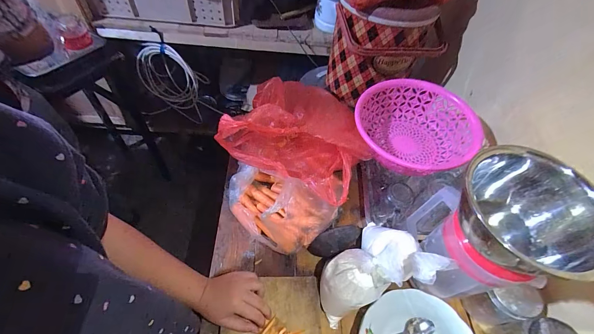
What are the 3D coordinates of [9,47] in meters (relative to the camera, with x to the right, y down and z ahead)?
(-0.525, -0.219, 0.515)

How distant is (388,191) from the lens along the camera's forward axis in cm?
62.9

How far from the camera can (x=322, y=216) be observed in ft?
1.974

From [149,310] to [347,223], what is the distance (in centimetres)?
44.9

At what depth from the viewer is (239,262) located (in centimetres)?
57.0

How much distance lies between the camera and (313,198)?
57.5 cm

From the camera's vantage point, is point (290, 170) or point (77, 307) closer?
point (77, 307)

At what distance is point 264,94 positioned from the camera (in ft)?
1.842

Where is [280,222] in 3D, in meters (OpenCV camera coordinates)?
(-0.036, 0.118, 0.603)

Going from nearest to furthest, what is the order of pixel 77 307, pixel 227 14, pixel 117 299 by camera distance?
pixel 77 307
pixel 117 299
pixel 227 14

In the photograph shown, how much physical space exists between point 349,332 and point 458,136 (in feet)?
1.597

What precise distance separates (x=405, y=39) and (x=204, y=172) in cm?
116.5

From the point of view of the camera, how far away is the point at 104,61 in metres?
0.960

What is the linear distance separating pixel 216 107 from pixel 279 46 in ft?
1.535

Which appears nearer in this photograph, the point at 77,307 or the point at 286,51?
the point at 77,307

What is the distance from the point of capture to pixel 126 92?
1392 mm

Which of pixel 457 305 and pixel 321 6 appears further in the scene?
pixel 321 6

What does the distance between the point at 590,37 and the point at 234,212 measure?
30.91 inches

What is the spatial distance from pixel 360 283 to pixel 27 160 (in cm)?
44.6

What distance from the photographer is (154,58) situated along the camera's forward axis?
3.824ft

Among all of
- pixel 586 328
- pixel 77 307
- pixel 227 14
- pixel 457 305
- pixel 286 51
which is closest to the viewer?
pixel 77 307

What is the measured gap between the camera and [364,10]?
0.717 meters

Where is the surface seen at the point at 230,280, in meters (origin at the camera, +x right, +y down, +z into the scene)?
(-0.116, 0.198, 0.492)
